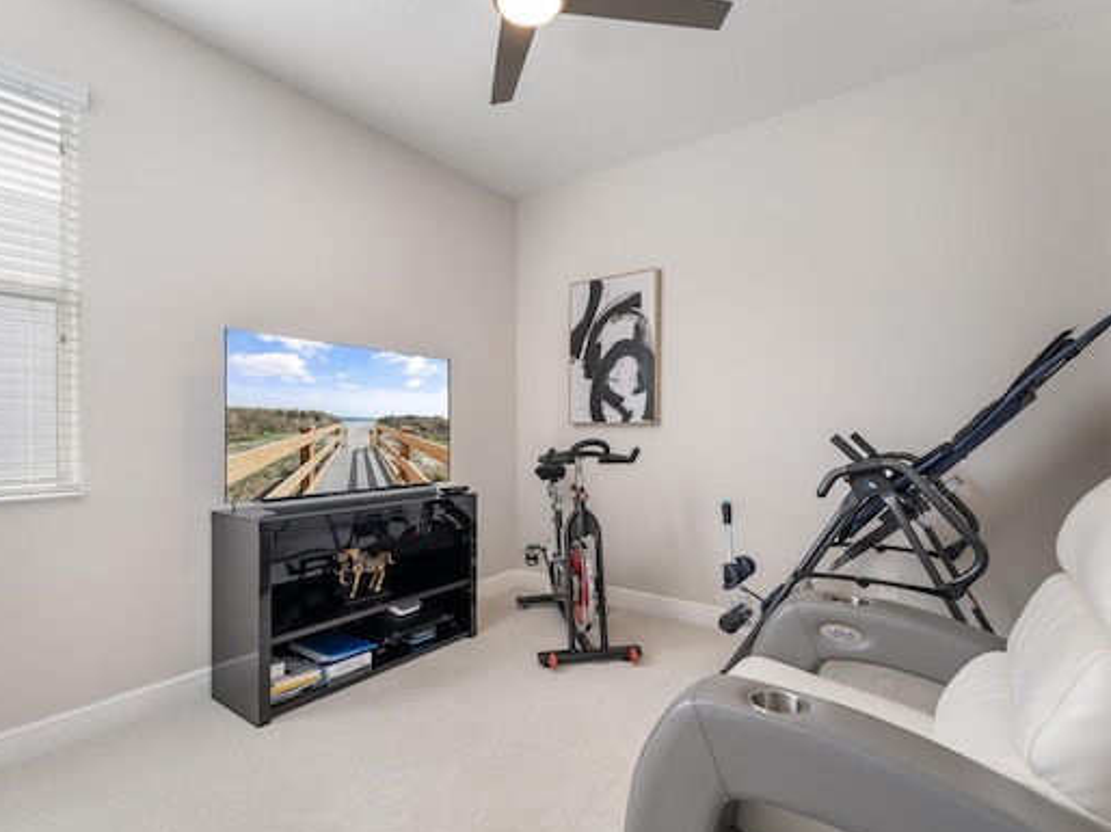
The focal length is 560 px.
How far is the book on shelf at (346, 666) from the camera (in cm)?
239.3
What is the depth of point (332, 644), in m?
2.479
